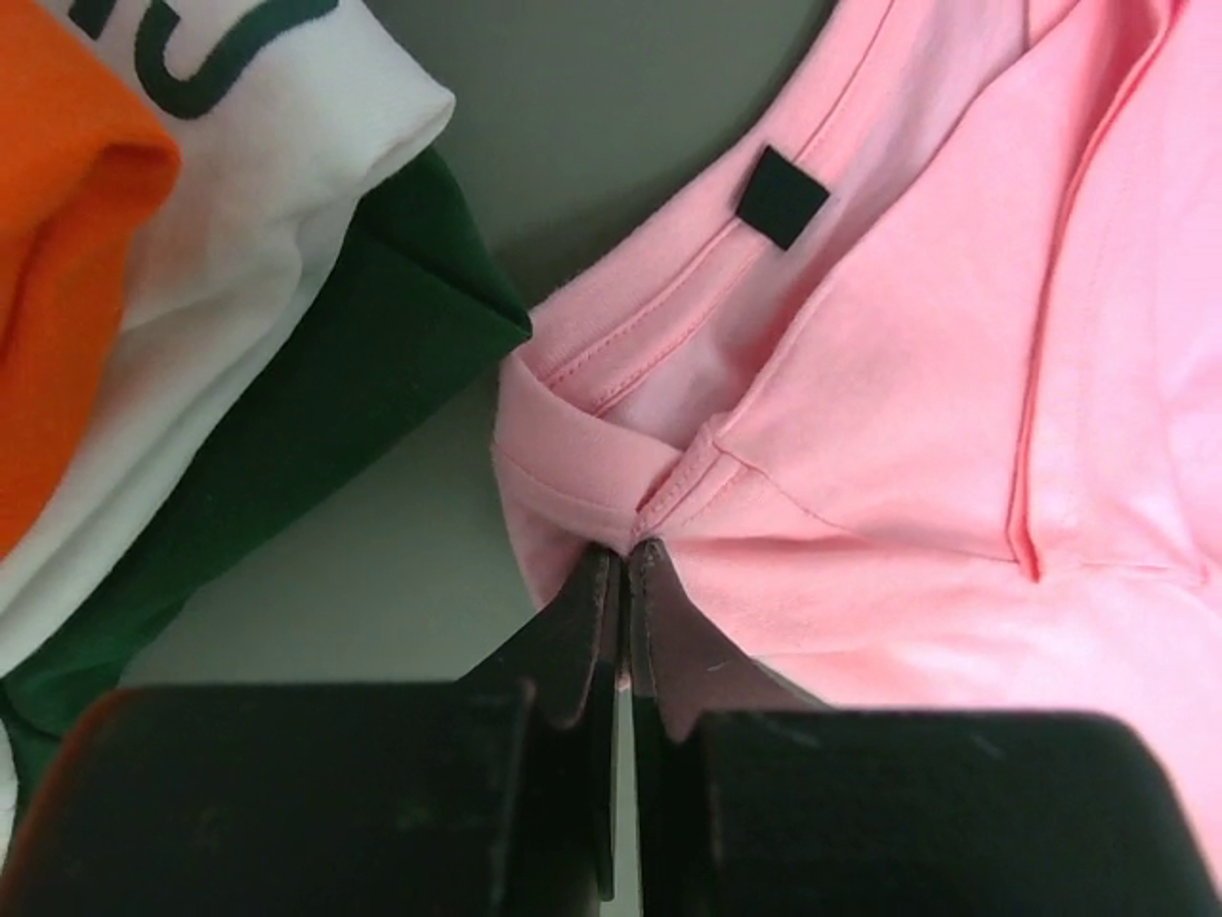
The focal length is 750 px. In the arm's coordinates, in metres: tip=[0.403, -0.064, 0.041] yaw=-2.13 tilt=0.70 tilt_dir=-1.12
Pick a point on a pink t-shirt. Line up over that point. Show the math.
Pink t-shirt: at (917, 384)
Spot straight below the gripper: (614, 545)
Gap right in the image ≈ 0.079 m
Gap up in the image ≈ 0.026 m
Image right, in the arm's axes = (cos(yaw), sin(yaw)) = (cos(-2.13), sin(-2.13)) = (-0.531, -0.848)
Image up, in the arm's axes = (-sin(yaw), cos(yaw)) = (0.848, -0.531)
Move = gap right · image right + gap up · image up = 0.079 · (-0.531, -0.848) + 0.026 · (0.848, -0.531) = (-0.020, -0.081) m
Goal = tip + move = (0.403, -0.064) + (-0.020, -0.081) = (0.383, -0.145) m
Length of the move = √((-0.020)² + (-0.081)²) = 0.083 m
Already lined up (within 0.02 m)? 0.083 ≥ 0.02, so no
